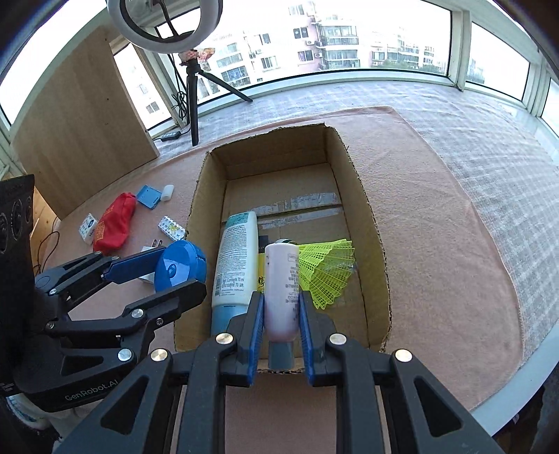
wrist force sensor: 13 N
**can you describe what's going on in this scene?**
a black and blue gripper is reaching over an open cardboard box that has a few items in it, including bottles and a yellow-green mesh piece. the box sits on a brownish surface by a wide window, with some small things scattered to the left. apartment buildings are visible outside.

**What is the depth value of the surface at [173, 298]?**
Along the camera's viewing axis, the surface at [173, 298] is 113 millimeters out.

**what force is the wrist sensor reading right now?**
13 N

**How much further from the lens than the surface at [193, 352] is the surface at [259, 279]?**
Depth-wise, the surface at [259, 279] exceeds the surface at [193, 352] by 133 millimeters.

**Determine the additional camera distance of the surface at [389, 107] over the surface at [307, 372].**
The front-to-back separation from the surface at [307, 372] back to the surface at [389, 107] is 272 millimeters.

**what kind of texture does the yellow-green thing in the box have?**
a mesh full of small holes

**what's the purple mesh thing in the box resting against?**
the mesh thing in the box is yellow-green, not purple.

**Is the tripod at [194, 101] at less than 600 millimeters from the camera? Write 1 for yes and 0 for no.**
1

